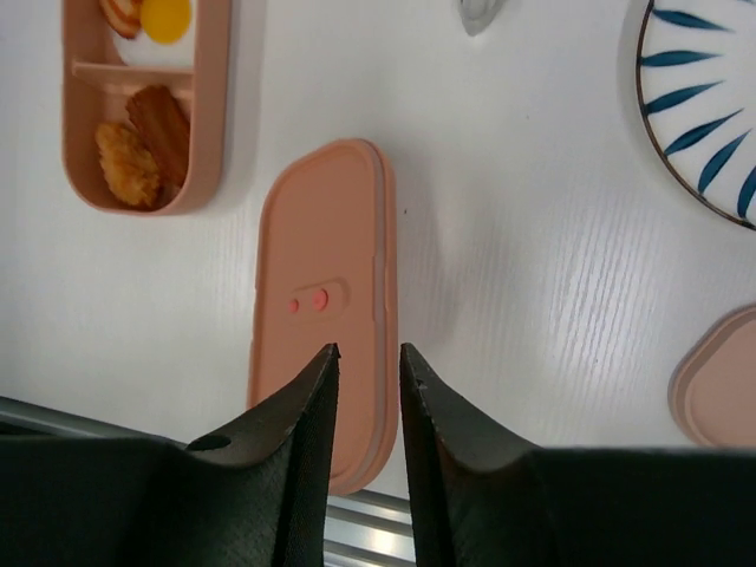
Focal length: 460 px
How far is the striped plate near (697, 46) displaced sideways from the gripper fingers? right: 7.3 inches
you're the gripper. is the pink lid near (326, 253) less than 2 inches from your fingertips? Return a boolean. false
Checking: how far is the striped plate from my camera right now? 10.2 inches
